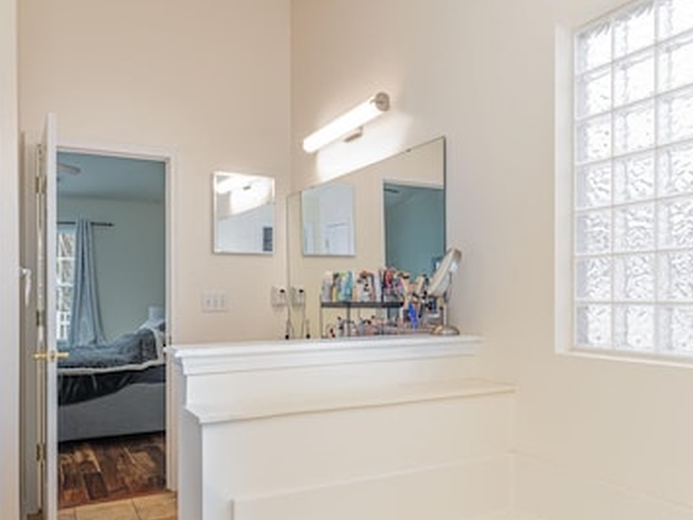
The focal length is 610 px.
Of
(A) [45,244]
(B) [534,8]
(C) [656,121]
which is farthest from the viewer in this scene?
(A) [45,244]

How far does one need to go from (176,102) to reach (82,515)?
2223mm

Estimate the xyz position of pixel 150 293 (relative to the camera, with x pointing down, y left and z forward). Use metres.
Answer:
(0.43, 2.45, 7.75)

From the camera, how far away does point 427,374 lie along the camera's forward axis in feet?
7.21

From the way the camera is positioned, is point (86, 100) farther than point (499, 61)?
Yes

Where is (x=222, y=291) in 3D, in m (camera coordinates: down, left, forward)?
(0.18, 0.69, 3.48)

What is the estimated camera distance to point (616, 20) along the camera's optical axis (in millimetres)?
1898

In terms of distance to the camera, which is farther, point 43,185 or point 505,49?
point 43,185

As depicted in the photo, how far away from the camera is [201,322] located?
11.2 feet

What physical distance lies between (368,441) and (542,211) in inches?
37.0

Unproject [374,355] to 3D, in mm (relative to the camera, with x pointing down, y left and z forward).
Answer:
(332, -99, 2093)

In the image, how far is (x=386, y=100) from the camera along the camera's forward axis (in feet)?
9.37

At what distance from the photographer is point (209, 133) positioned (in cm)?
352

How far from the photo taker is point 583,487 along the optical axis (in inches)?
71.4

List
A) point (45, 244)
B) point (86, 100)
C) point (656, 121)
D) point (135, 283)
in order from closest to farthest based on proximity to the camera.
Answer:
point (656, 121), point (45, 244), point (86, 100), point (135, 283)

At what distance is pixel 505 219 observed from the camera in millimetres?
2170

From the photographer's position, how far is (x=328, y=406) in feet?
5.78

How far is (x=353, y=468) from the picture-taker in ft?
5.86

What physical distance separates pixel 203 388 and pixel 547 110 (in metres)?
1.41

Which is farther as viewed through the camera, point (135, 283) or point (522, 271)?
point (135, 283)

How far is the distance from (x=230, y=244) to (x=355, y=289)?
906 millimetres

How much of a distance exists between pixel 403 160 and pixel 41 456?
206 cm

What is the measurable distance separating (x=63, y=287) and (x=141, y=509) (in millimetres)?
5050
